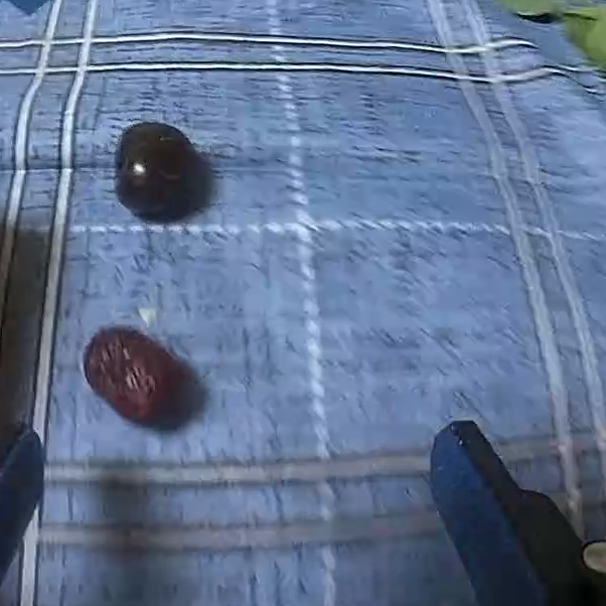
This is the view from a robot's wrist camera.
Would a line sliding down from the top of the photo reach the wrinkled red date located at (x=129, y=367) before the dark round fruit located at (x=156, y=163)?
no
For someone standing behind the camera and looking the same way, is the dark round fruit located at (x=156, y=163) to their right or left?
left
